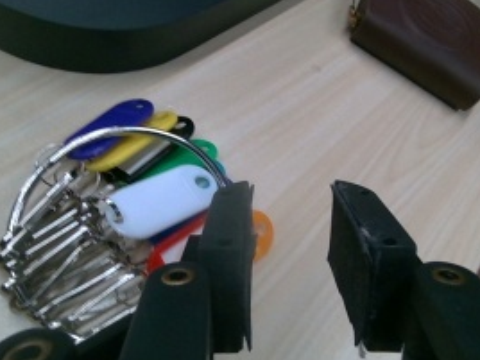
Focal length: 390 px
Width of the keys greater than 0.13 metres?
a. Yes
b. No
=> b
Estimate the distance from the camera to the keys.
a. 0.073 metres
b. 0.149 metres
c. 0.036 metres
=> b
How long is the keys, as best you can tell?
a. 0.054 metres
b. 0.099 metres
c. 0.029 metres
=> b
